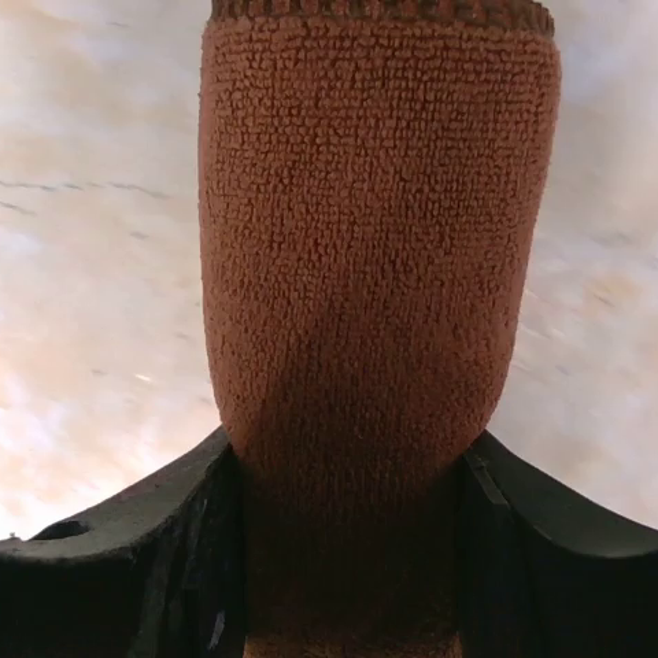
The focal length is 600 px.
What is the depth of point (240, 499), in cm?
10.6
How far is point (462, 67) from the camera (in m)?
0.08
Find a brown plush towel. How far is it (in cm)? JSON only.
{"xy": [380, 102], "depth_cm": 8.1}
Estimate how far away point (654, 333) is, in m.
0.16
